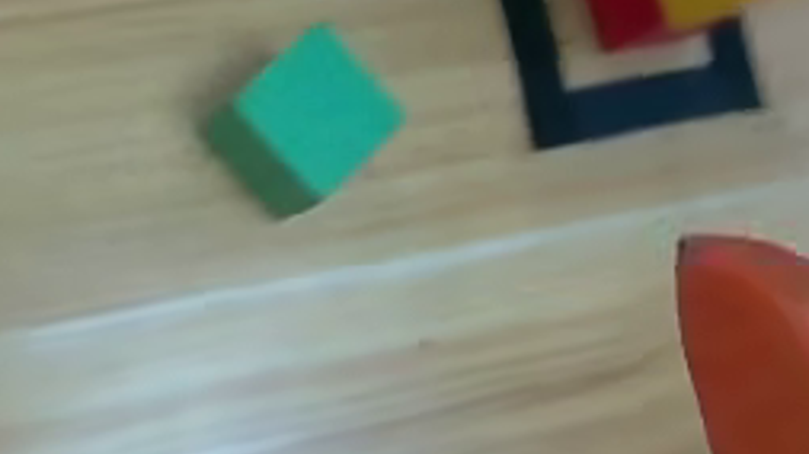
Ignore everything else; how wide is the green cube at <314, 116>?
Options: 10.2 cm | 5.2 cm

5.2 cm

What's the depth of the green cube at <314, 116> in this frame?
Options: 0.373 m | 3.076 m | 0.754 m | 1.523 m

0.373 m

